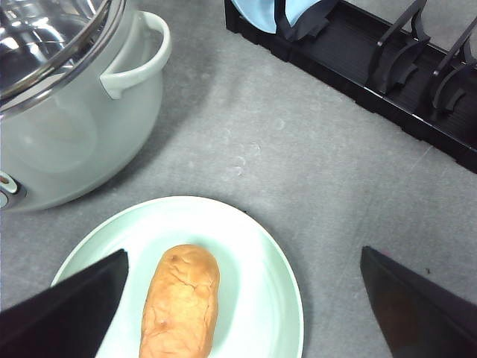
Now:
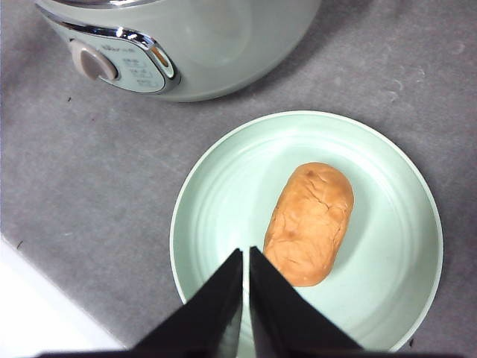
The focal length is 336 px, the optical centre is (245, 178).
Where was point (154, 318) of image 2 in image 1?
out of view
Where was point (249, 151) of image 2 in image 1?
[115, 246]
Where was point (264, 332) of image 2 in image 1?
on the gripper
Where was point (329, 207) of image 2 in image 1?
[195, 287]
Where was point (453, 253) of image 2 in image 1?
[313, 297]
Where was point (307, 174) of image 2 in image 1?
[171, 260]
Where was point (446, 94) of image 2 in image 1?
[279, 162]
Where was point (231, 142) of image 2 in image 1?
[94, 242]
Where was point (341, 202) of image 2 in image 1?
[206, 279]
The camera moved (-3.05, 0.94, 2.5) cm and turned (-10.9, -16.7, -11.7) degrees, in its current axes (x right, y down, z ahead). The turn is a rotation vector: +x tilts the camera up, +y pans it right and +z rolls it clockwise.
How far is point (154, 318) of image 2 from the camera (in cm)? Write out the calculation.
In image 1: out of view, so can't triangulate
Estimated depth ≈ 28.1 cm
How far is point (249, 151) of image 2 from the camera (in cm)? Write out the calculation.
In image 1: (115, 246)
Lens distortion: small
With the camera's turn undone = (115, 246) rotated by (10.9, 16.7, 11.7) degrees = (216, 163)
Disparity in x = 216 − 249 = -33 px
Pixels from centre = 216 − 245 = -29 px
Depth = (focal length × move right − pixels from centre × move ahead) / disparity = (336 × (-3.05) − (-29) × 2.5) / (-33) = (-1024.8 − (-72.5)) / (-33) = -952.3 / (-33) = 28.9 cm
